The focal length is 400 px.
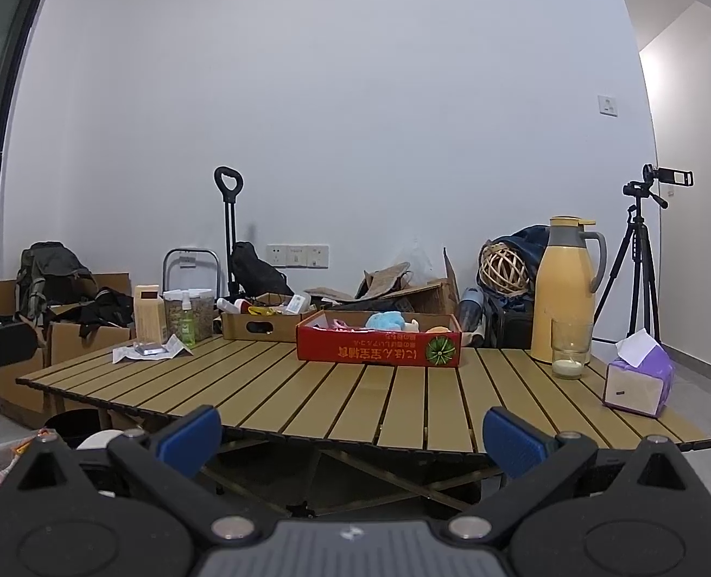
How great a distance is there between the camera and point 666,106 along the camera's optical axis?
7.101 ft

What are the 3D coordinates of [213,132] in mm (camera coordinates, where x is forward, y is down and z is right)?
(1610, -696, -622)

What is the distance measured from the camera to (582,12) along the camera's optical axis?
130.0 cm

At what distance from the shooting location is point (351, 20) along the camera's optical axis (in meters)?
1.474

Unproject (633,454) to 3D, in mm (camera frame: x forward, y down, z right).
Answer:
(70, 37, 63)

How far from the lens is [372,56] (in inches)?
58.26

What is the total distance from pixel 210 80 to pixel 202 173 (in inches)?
17.81

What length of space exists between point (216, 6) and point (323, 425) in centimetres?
200.2

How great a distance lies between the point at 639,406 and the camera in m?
0.473

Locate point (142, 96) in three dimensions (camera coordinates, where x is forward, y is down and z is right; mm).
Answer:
(1642, -974, -1048)

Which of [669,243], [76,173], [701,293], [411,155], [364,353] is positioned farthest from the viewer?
[669,243]

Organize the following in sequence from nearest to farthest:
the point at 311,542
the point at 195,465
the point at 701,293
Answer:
the point at 311,542, the point at 195,465, the point at 701,293

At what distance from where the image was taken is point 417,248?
1494mm

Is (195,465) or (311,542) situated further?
(195,465)

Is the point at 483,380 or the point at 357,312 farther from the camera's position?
the point at 357,312

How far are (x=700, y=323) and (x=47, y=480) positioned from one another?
9.900 feet

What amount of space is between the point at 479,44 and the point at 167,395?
5.448ft

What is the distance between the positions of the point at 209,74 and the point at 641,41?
3.396 meters

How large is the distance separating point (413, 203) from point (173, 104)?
1206mm

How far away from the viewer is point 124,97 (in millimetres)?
1658

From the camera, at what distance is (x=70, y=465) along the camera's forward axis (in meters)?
0.062

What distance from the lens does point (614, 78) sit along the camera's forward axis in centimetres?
131.5

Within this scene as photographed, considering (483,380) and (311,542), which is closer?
(311,542)
